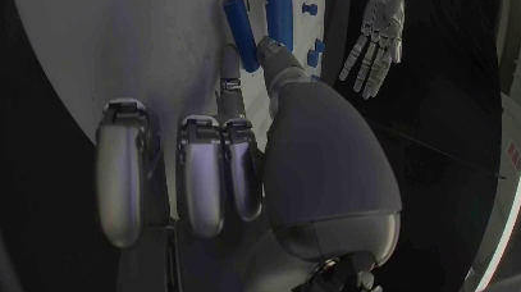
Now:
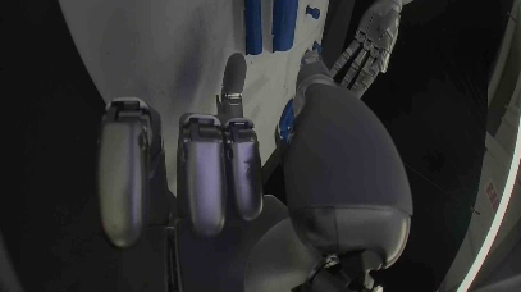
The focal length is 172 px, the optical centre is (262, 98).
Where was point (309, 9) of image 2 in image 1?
[305, 7]
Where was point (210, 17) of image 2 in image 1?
[198, 36]
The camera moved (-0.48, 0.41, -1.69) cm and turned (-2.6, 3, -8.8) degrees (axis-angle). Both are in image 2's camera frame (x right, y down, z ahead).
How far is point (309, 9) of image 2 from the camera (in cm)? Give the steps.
Match in image 1: (305, 7)
Lens distortion: too large to triangulate
Estimated depth: about 25.6 cm
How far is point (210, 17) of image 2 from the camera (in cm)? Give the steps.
Match in image 1: (198, 36)
Lens distortion: too large to triangulate
Estimated depth: about 13.9 cm
